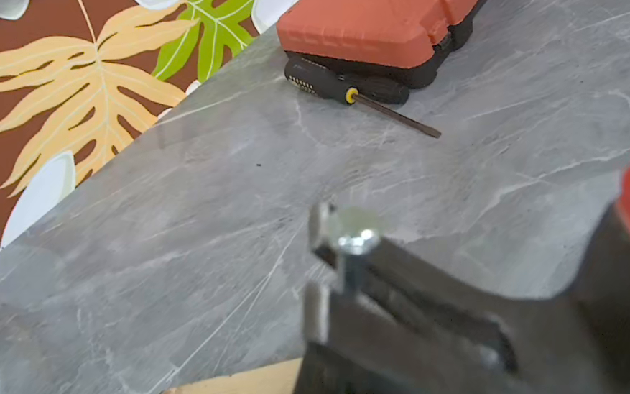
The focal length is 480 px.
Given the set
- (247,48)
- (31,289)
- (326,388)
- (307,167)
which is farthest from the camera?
(247,48)

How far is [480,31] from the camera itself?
0.436m

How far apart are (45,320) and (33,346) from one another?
0.069 feet

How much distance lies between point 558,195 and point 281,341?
7.48 inches

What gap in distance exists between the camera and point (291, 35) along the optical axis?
48.1 cm

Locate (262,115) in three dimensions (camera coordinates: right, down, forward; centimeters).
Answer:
(-5.3, -8.1, 49.5)

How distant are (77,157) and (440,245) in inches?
17.24

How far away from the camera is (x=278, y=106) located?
0.495 meters

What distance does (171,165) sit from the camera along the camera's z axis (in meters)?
0.502

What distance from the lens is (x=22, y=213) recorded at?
54.9 cm

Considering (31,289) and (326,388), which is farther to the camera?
(31,289)

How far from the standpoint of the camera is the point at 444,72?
1.379 feet

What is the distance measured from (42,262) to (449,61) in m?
0.416

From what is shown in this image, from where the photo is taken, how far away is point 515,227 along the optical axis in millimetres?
297

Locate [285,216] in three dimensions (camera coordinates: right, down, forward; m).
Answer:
(-0.022, 0.011, 0.386)

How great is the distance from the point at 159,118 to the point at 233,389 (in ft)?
1.389

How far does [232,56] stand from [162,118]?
0.135 metres

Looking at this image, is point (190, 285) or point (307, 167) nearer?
point (190, 285)

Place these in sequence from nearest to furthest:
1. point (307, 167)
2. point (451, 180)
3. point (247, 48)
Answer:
point (451, 180) < point (307, 167) < point (247, 48)

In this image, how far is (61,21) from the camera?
19.93 inches

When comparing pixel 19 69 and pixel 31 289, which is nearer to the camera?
pixel 31 289

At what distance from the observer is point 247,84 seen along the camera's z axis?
553 millimetres

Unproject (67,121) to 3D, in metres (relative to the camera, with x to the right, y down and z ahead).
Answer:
(-0.274, -0.082, 0.545)
